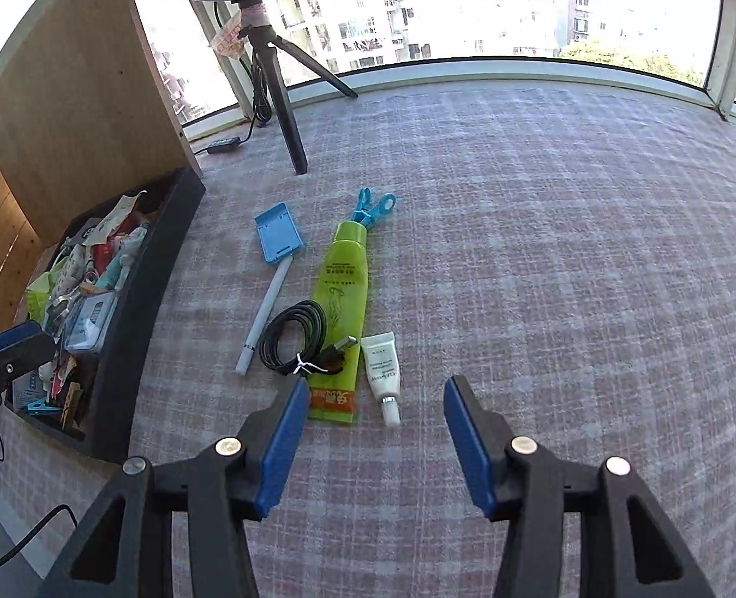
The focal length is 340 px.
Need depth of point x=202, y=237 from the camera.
34.5 cm.

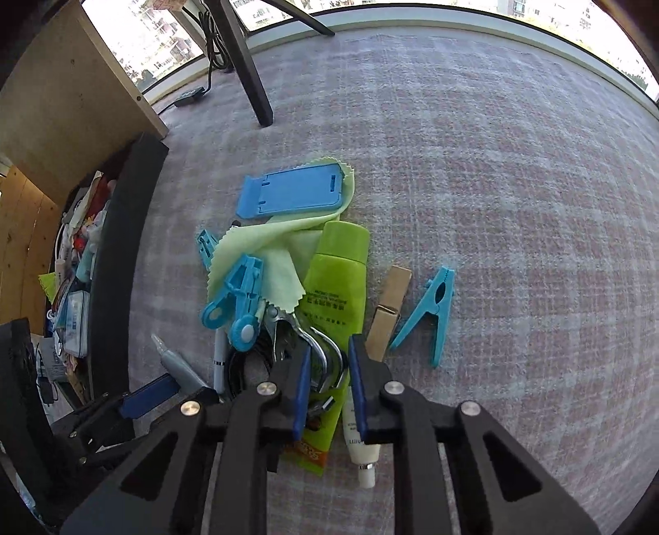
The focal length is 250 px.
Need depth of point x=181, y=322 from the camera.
17.8 cm.

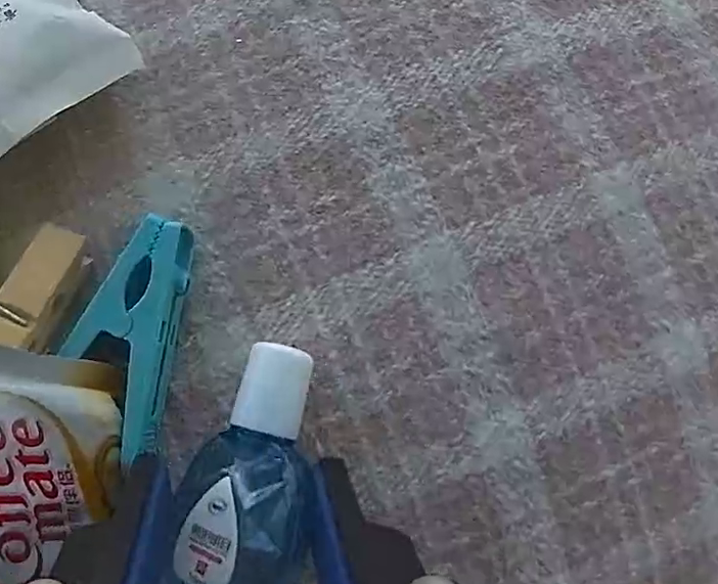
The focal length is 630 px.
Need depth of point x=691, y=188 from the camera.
13.8 cm.

